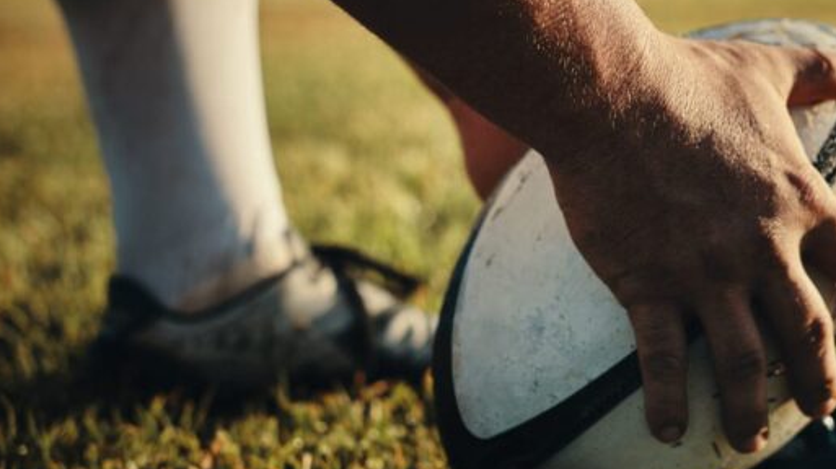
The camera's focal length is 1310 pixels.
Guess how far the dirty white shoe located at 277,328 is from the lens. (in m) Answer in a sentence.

The camera is separated from the dirty white shoe located at 277,328 by 0.830 meters.

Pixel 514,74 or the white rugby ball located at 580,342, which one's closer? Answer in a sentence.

Of the white rugby ball located at 580,342 and pixel 514,74, the one in front from the camera's view is pixel 514,74.

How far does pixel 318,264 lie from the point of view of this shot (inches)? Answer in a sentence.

From the viewpoint of this photo, pixel 318,264 is 34.2 inches away.

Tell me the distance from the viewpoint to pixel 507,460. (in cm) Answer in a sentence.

Pixel 507,460 sits 66.0 centimeters from the camera.

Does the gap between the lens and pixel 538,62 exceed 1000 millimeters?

no

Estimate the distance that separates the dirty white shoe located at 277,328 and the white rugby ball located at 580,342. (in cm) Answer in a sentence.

The direct distance between the dirty white shoe located at 277,328 and the white rugby ball located at 580,342 works out to 27.4 centimeters.

